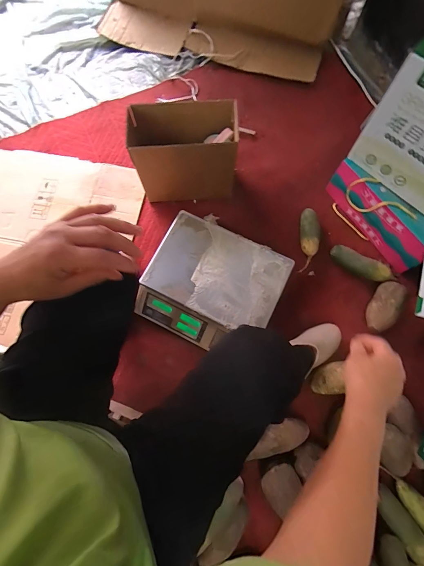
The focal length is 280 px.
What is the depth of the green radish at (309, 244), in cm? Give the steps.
Edge pixels: (307, 208), (305, 269)
Actual span ≈ 17.5 cm
Span in the image = √((307 - 305)² + (269 - 208)²) = 61 px
Distance from the camera = focal length · actual span / span in the image = 280 · 17.5 / 61 = 80.3 cm
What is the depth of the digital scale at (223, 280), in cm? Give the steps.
Edge pixels: (152, 257), (271, 316)
Actual span ≈ 35.4 cm
Span in the image = √((271 - 152)² + (316 - 257)²) = 133 px
Distance from the camera = focal length · actual span / span in the image = 280 · 35.4 / 133 = 74.5 cm
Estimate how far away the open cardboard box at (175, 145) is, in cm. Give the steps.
Edge pixels: (126, 146), (238, 146)
Actual span ≈ 31.8 cm
Span in the image = 238 - 126 = 112 px
Distance from the camera = focal length · actual span / span in the image = 280 · 31.8 / 112 = 79.5 cm
